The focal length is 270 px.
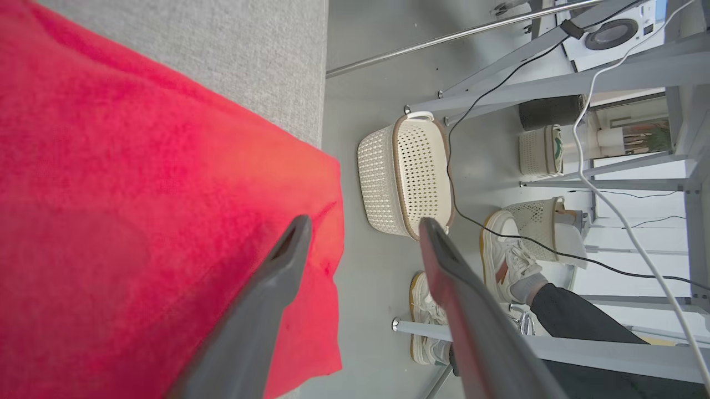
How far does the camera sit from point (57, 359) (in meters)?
0.085

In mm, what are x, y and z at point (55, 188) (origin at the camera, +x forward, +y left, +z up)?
(90, 104, 3)

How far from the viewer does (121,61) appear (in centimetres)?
10.7

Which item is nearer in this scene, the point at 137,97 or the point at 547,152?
the point at 137,97

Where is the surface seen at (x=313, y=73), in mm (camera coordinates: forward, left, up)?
(210, 31, 96)

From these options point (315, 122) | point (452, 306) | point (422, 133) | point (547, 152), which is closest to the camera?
point (452, 306)

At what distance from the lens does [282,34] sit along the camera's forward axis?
186 mm

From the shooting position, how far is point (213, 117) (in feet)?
0.432

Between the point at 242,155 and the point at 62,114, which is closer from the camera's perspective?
the point at 62,114

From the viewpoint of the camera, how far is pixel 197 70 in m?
0.137

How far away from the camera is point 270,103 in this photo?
0.179 m

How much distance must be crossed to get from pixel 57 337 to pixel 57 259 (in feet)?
0.087

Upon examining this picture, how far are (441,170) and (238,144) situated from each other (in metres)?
0.795

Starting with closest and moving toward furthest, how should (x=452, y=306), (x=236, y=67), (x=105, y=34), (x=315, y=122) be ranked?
1. (x=452, y=306)
2. (x=105, y=34)
3. (x=236, y=67)
4. (x=315, y=122)

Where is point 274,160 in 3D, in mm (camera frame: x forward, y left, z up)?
(154, 45, 21)

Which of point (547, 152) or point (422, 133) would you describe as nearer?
point (422, 133)

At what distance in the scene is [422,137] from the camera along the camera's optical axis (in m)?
0.851

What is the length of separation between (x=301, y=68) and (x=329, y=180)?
3.51 inches

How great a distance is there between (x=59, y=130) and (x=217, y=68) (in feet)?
0.255

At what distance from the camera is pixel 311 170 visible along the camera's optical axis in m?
0.172

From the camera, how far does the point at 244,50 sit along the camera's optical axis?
16.2 centimetres

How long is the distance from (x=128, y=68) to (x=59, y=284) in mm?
86

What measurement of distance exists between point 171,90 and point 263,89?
2.48 inches
